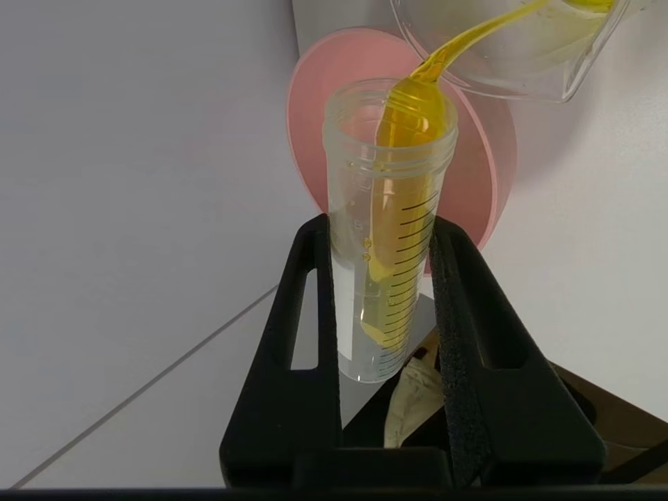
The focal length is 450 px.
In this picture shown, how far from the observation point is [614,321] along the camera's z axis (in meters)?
0.298

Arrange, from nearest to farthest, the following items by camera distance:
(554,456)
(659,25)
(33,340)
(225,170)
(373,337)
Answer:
(554,456) < (373,337) < (659,25) < (33,340) < (225,170)

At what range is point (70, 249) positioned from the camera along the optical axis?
0.934 feet

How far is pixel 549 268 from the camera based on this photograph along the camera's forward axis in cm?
31.3

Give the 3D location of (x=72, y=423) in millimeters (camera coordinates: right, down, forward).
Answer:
(-191, 126, 330)

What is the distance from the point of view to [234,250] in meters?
0.389

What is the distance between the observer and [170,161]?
0.313 m

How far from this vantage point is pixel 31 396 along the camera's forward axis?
0.986 ft

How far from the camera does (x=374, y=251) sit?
0.118 meters

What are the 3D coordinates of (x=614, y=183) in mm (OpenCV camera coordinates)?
(160, -38, 250)

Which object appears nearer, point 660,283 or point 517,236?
point 660,283

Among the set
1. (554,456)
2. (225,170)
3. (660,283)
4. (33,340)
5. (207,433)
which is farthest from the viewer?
(207,433)

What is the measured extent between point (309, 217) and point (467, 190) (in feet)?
0.632

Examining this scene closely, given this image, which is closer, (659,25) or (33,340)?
(659,25)

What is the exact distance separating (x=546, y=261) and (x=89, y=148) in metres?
0.306

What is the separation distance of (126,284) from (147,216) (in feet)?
0.169

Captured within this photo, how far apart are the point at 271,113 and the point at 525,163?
0.656ft

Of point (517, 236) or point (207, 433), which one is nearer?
point (517, 236)

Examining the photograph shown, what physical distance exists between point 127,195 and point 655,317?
0.349 metres

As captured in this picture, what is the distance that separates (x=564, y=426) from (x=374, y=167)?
0.063m

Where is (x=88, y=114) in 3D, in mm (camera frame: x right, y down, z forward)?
(-143, -79, 263)

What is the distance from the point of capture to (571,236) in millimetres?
288

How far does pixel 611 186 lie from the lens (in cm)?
25.3
